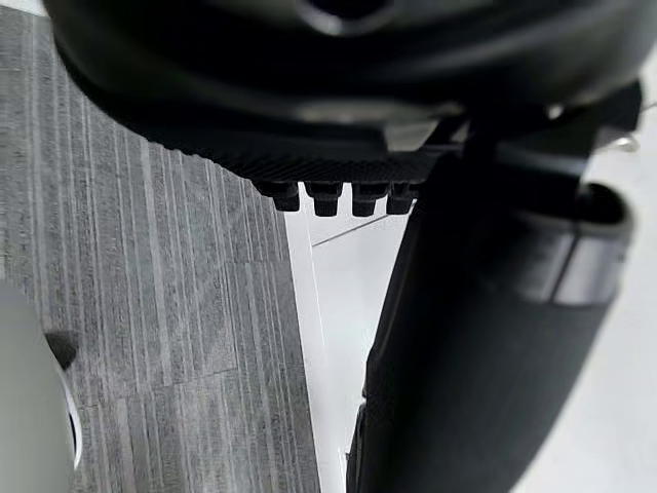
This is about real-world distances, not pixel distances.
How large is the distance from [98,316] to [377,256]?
0.482 metres

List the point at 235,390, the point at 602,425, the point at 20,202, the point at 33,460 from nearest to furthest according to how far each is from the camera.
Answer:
the point at 33,460 → the point at 602,425 → the point at 20,202 → the point at 235,390

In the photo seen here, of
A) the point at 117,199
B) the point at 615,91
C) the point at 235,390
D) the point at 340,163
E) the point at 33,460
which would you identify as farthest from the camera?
the point at 235,390

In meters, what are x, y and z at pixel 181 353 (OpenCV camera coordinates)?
(-0.306, 0.175, 0.588)

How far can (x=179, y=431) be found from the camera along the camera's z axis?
1.870ft

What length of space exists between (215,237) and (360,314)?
35.4cm

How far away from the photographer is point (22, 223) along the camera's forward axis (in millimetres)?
470

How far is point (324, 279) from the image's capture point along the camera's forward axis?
2.182 ft

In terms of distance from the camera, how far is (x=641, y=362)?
11.12 inches

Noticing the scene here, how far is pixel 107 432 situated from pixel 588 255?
2.249 ft

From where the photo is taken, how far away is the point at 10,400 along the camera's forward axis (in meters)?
0.142

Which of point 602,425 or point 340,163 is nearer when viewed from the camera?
point 340,163

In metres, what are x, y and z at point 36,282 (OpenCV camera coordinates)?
(-0.470, 0.032, 0.470)

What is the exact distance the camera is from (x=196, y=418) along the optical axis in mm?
590

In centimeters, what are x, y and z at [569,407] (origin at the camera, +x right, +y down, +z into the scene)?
(24.7, 15.7, 33.0)

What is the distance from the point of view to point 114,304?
0.531m

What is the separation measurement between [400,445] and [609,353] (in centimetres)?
35.2

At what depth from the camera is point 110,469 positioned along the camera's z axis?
50.1 centimetres

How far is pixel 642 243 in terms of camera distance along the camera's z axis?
0.276 meters

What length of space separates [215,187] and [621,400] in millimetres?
738

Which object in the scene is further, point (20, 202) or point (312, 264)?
point (312, 264)

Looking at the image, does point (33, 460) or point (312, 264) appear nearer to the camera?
point (33, 460)

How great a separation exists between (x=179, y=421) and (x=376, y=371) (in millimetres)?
653
